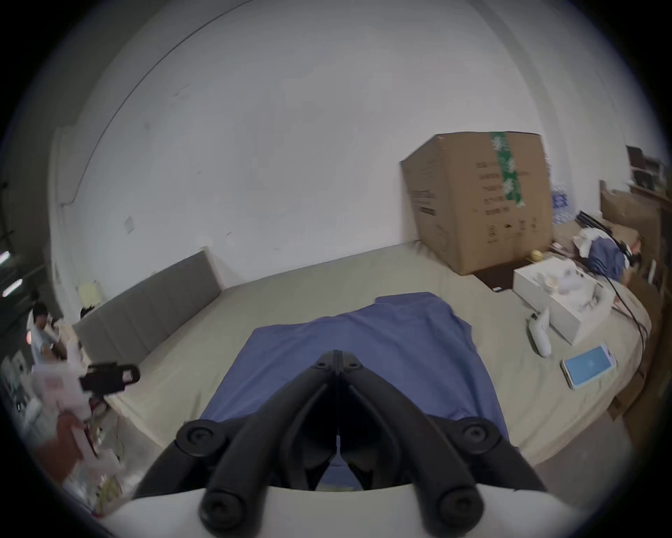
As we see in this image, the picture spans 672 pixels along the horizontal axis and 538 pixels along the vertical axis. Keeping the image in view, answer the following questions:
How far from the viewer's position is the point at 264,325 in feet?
2.32

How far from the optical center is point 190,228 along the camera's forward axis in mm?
1328

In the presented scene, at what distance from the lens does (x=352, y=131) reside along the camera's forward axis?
1019 mm

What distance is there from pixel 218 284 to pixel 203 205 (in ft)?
2.07

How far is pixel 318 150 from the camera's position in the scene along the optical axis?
107.7 centimetres

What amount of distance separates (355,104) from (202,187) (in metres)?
1.22

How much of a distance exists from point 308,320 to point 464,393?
1.700 ft

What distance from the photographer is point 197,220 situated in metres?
1.30

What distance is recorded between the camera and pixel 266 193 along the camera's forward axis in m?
1.20

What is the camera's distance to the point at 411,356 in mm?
380

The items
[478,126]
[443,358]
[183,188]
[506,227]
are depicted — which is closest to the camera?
[443,358]

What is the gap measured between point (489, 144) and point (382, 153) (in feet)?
2.29

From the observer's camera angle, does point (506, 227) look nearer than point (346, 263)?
Yes

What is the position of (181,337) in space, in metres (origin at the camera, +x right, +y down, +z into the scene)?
(-0.800, 0.351, 0.792)

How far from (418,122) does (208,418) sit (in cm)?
162.2

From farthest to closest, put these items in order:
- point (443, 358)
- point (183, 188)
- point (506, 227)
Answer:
point (183, 188) → point (506, 227) → point (443, 358)

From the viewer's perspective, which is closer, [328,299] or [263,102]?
[328,299]

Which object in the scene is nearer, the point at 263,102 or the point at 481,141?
the point at 481,141

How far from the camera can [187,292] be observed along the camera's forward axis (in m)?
1.08

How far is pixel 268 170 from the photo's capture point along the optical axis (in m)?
1.14

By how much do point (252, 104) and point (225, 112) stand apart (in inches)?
8.69

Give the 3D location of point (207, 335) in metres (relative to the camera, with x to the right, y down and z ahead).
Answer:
(-0.570, 0.296, 0.738)

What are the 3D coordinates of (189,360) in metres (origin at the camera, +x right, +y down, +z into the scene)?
(-0.560, 0.349, 0.576)
